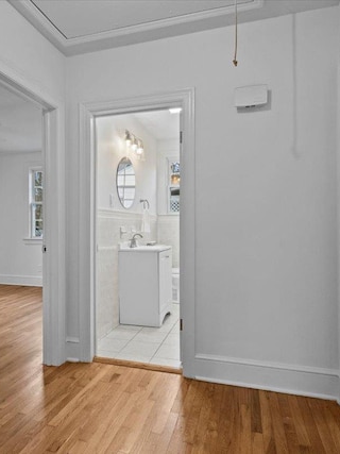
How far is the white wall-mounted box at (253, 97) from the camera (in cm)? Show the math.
Edge pixels: (234, 98), (269, 94)
Physical span ≈ 23.8 cm
Span in pixels = √((269 - 234)² + (98 - 94)²) = 35 px
Focal length ≈ 340 px
Depth = focal length · physical span / span in pixels = 340 · 23.8 / 35 = 231.2 cm
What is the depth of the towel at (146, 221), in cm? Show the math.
Edge pixels: (145, 208), (146, 233)
Physical span ≈ 33.8 cm
Span in pixels = √((146 - 145)² + (233 - 208)²) = 25 px
Depth = focal length · physical span / span in pixels = 340 · 33.8 / 25 = 459.7 cm
